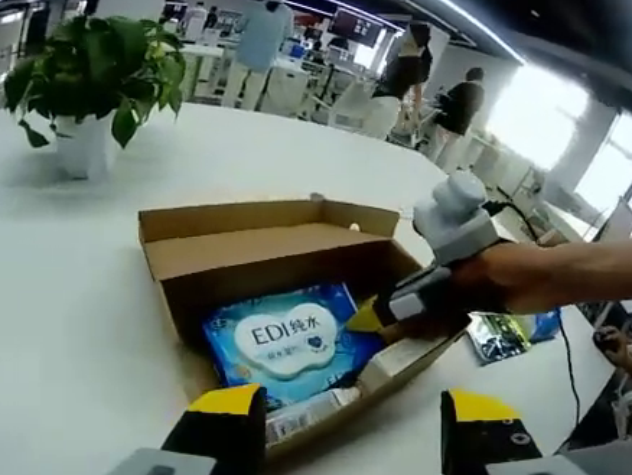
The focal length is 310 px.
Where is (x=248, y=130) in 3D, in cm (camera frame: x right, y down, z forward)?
(-20.0, -30.8, 83.2)

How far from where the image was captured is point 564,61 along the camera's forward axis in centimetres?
294.3

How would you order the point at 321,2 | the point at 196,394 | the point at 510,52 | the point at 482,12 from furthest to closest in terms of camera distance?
the point at 321,2 > the point at 510,52 > the point at 482,12 > the point at 196,394

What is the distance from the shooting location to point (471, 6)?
3033 mm

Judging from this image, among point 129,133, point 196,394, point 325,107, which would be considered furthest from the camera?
point 325,107

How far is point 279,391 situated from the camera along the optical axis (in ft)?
0.801

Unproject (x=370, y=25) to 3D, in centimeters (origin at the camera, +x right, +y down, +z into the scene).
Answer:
(50.5, -231.7, 268.5)

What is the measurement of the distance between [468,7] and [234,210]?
15.650 ft

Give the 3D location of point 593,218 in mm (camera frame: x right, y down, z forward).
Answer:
(3668, -303, 2792)

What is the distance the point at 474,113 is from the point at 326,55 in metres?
1.775

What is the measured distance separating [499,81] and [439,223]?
18.326ft

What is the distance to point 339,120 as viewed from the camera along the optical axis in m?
2.543

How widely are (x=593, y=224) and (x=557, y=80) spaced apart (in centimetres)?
236.8

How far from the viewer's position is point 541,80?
3397 millimetres

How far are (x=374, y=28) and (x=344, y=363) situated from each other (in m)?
3.479

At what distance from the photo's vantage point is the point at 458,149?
11.224ft

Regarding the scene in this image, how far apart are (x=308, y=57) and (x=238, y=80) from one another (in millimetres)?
2802

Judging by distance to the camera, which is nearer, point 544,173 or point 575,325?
point 575,325

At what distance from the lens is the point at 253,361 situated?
258mm

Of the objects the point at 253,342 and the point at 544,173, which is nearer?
the point at 253,342

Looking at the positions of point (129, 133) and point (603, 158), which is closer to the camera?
point (129, 133)

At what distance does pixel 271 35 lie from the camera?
2.111 metres

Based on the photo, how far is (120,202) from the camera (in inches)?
16.59
